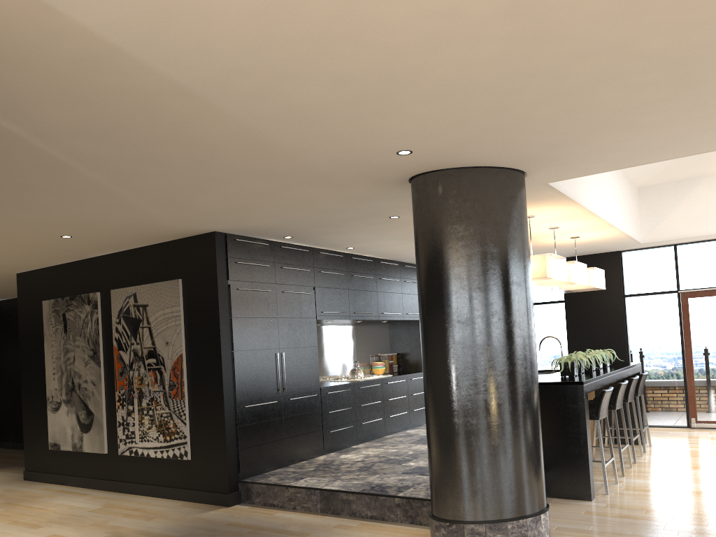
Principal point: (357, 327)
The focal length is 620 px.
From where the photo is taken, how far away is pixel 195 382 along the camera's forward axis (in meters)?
6.33

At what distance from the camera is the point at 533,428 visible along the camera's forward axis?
14.8 ft

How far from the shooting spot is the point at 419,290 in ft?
15.0

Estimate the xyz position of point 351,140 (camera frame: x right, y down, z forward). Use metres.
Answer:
(-0.04, -1.12, 3.70)

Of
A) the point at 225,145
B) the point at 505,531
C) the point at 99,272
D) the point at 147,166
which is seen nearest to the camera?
the point at 225,145

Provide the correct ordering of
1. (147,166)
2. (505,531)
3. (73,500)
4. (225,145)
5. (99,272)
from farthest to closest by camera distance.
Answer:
1. (99,272)
2. (73,500)
3. (505,531)
4. (147,166)
5. (225,145)

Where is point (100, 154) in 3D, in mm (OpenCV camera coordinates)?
(-1532, -1032, 3670)

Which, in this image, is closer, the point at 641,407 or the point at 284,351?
the point at 284,351

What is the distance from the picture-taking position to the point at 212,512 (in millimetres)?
5907

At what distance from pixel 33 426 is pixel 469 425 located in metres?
6.20

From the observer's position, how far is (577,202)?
5836mm

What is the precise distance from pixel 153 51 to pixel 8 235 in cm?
417

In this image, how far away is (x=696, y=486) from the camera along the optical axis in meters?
5.80

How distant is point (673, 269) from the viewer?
925 centimetres

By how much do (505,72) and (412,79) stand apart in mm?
429

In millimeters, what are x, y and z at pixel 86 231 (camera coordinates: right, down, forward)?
(-2570, -907, 5840)

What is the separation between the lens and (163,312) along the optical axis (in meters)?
6.53

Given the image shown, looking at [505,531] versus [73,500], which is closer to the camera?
[505,531]

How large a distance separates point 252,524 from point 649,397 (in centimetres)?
677

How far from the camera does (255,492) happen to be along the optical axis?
6.08m

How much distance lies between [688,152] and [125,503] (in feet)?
19.9

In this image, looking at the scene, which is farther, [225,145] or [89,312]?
[89,312]

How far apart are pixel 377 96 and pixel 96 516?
16.3 ft
